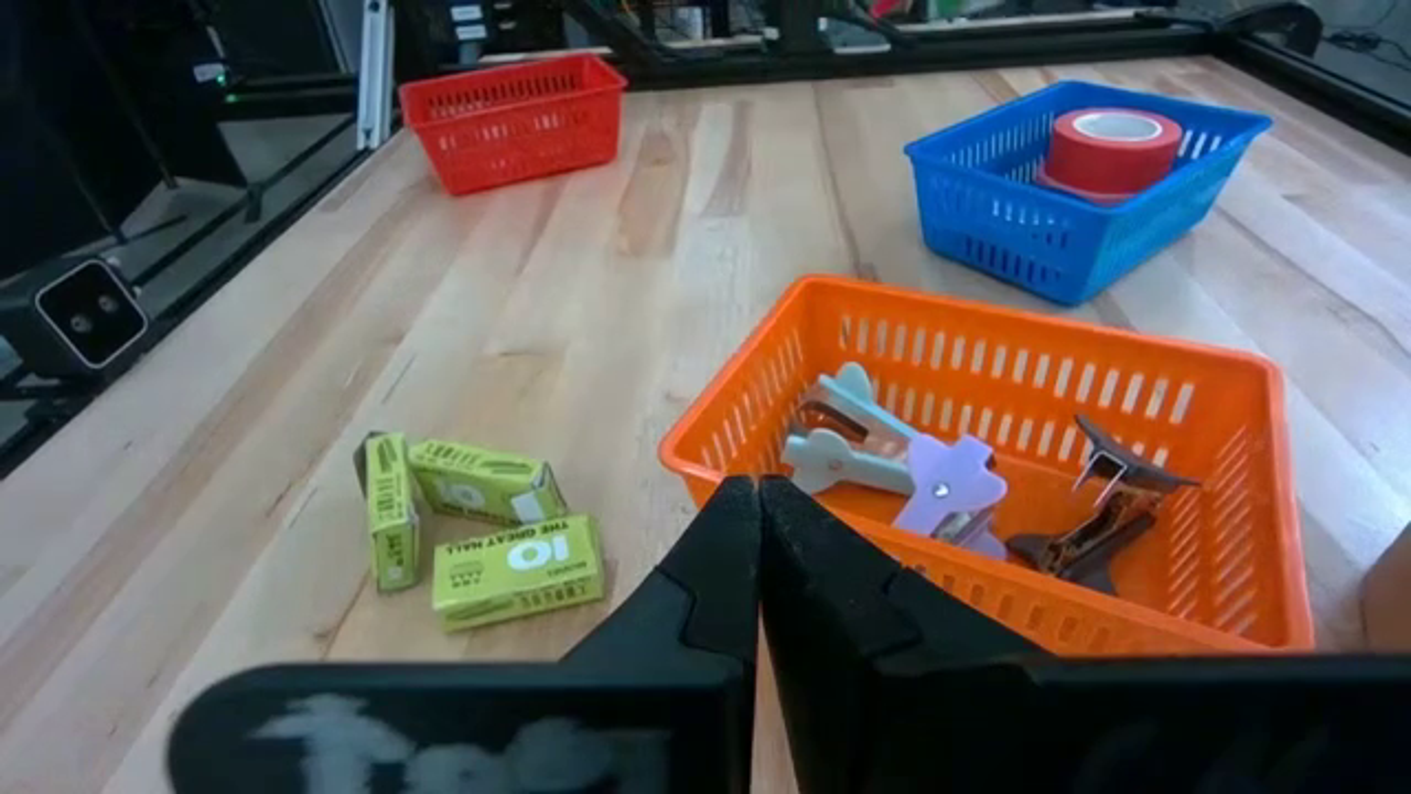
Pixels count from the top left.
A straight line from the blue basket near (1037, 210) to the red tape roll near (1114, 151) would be 7.9 centimeters long.
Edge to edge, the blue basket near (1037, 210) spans 17.4 centimeters.
